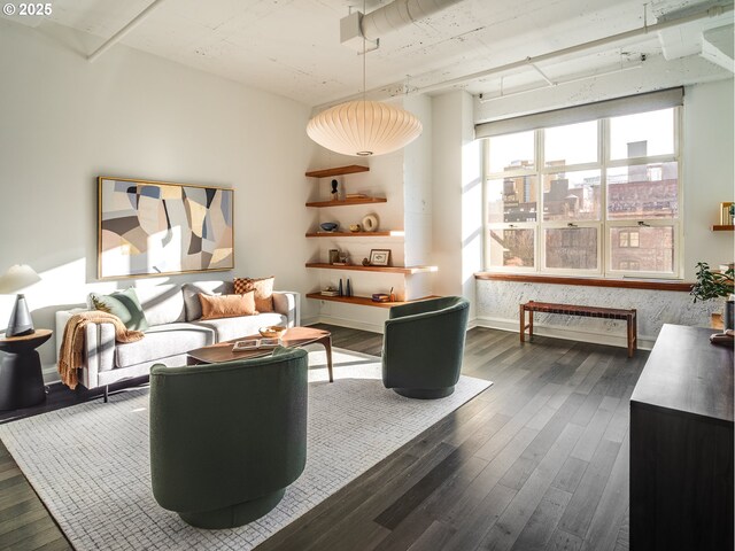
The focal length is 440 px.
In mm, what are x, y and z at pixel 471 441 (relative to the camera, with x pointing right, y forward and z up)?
(663, 2781, -1058)

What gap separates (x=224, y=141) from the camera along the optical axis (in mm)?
5273

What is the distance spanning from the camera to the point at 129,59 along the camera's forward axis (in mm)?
4391

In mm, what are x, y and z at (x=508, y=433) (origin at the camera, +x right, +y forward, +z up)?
(934, 2895, -1048)

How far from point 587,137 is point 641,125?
57cm

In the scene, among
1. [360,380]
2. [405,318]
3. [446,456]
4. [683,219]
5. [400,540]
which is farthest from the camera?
[683,219]

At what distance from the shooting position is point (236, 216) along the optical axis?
5441mm

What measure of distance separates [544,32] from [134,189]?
430 centimetres

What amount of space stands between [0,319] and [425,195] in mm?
4792

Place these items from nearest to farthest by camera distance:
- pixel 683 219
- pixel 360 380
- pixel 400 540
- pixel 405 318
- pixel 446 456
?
pixel 400 540, pixel 446 456, pixel 405 318, pixel 360 380, pixel 683 219

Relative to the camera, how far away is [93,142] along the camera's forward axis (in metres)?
4.18

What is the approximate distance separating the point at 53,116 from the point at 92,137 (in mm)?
334

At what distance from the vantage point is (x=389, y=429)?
294 centimetres

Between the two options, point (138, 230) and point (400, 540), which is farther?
point (138, 230)

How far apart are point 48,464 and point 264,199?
12.8ft

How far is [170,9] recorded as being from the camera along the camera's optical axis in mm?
3705

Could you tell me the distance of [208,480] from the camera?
186 cm

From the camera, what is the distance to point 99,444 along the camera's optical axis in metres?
2.76

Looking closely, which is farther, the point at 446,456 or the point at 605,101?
the point at 605,101

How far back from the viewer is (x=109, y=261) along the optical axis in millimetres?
4297

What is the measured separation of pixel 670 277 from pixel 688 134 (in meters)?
1.52

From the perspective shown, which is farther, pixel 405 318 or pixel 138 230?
pixel 138 230

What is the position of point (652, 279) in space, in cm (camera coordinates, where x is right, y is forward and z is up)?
(324, 495, -5)
